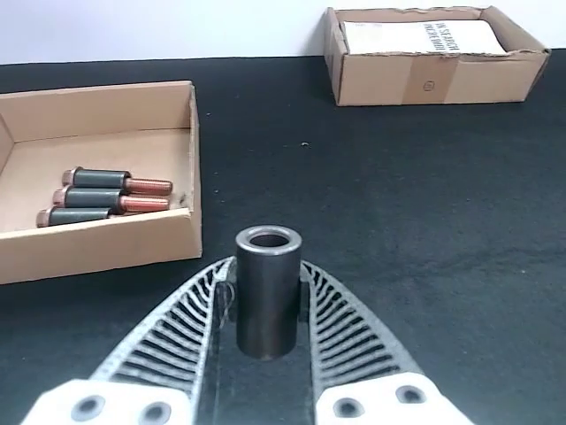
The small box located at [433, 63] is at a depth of 36.2 cm.
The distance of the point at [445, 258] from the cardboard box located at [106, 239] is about 21.1 cm.
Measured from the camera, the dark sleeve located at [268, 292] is 11.8 cm away.
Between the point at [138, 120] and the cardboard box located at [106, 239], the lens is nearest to the cardboard box located at [106, 239].
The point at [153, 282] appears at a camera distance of 25.7 cm.
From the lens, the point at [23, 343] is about 23.2 cm away.
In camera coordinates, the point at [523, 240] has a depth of 26.8 cm.
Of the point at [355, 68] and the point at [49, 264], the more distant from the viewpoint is the point at [355, 68].
